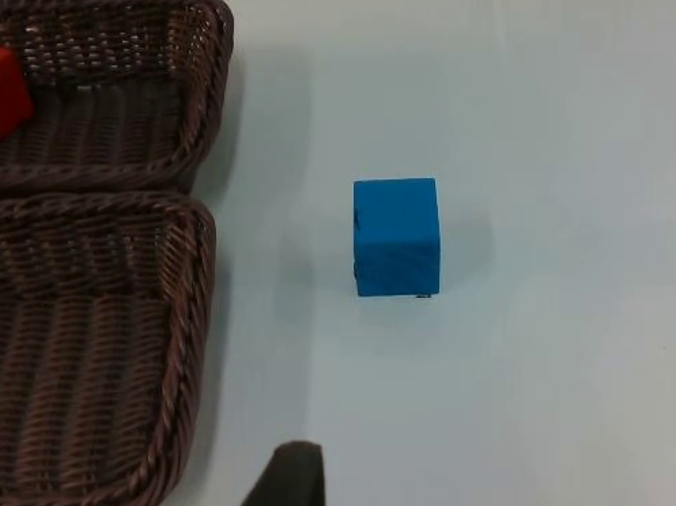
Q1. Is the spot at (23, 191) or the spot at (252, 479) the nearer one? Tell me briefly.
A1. Going with the spot at (252, 479).

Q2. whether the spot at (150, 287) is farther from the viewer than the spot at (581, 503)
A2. yes

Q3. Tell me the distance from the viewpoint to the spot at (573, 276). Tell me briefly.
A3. About 48.4cm.

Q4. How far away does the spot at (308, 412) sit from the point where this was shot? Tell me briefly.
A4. I'd estimate 43.8cm.

